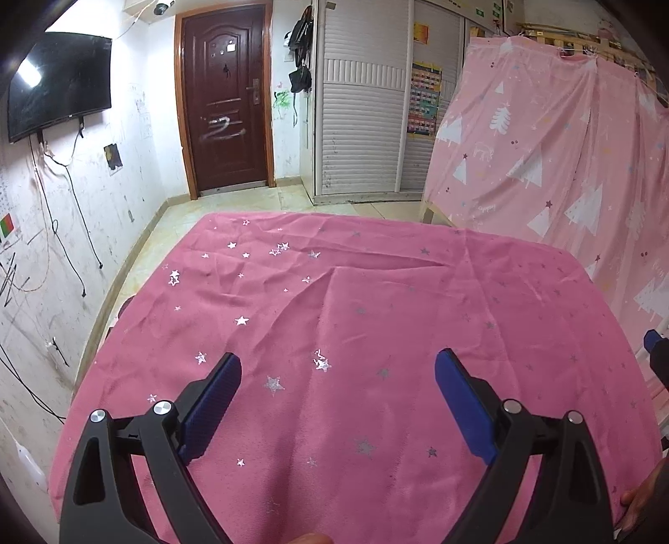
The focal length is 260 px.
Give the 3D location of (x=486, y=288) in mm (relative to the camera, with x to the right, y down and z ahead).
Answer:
(148, 4, 222)

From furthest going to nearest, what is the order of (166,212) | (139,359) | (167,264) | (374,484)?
(166,212), (167,264), (139,359), (374,484)

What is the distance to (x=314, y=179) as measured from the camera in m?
1.951

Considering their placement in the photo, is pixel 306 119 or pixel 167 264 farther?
pixel 306 119

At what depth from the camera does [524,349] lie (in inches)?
6.56

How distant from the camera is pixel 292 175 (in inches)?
95.95

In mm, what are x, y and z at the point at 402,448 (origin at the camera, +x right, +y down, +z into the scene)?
(36, 90, 117)

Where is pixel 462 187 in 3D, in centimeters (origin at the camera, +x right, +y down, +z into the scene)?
(74.8, -57.5, 130.5)

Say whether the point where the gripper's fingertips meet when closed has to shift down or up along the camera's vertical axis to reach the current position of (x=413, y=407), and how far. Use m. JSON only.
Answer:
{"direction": "down", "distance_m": 0.039}

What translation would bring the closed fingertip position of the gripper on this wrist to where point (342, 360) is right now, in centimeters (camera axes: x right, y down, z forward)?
(0.4, 1.5, 3.2)

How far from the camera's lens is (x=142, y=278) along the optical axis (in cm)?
135.4

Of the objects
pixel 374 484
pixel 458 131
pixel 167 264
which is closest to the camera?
pixel 374 484

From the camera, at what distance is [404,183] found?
7.130ft

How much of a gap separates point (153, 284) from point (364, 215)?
6.251 feet

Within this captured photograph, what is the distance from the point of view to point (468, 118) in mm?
1138

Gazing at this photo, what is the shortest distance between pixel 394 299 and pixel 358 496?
0.150 meters

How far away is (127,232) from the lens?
1393 mm

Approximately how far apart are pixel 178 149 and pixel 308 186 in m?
1.396

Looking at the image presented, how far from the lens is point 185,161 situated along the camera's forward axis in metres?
1.996

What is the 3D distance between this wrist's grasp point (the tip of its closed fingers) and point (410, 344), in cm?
6.8

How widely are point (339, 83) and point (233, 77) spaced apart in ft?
3.569

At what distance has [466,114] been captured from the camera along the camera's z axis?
3.741 ft

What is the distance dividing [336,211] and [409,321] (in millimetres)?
1919

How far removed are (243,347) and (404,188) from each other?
236.2 cm

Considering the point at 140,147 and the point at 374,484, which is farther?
the point at 140,147

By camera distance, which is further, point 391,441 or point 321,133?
point 321,133

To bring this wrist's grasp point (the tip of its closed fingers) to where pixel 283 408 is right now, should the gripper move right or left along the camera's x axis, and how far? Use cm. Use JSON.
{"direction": "left", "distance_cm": 3.0}
